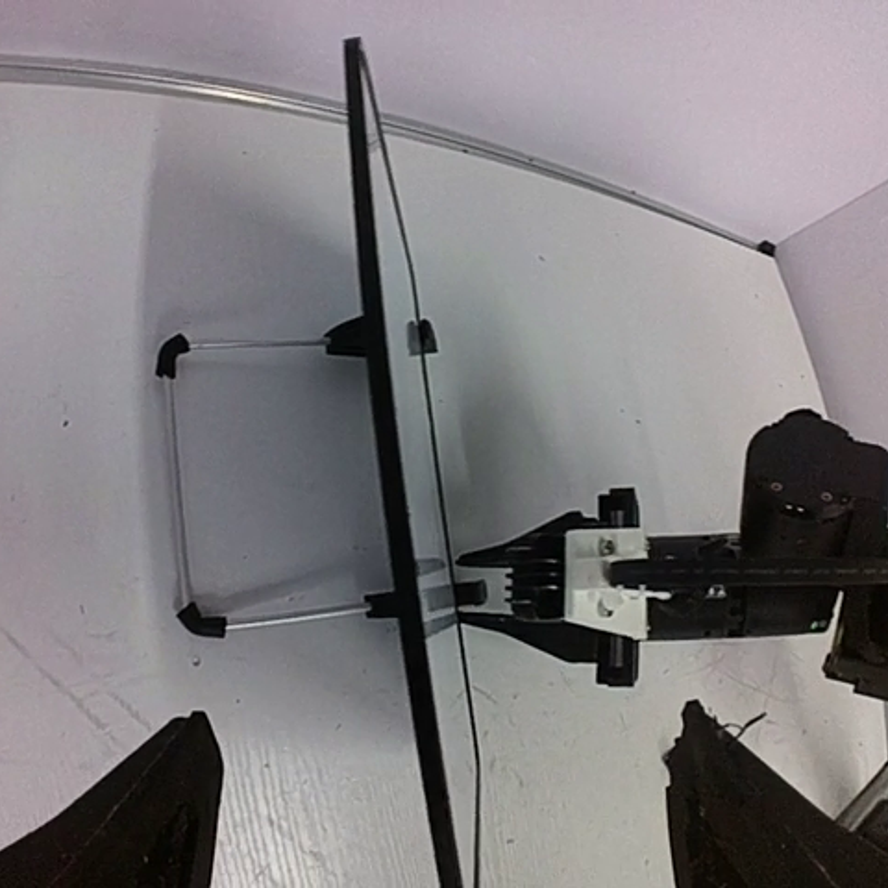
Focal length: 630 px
wrist-cam vertical offset from the gripper's centerline to the whiteboard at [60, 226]: 6.4 cm up.
the whiteboard left-right offset relative to the gripper: 23.1 cm to the left.
the whiteboard camera distance: 31.0 cm.
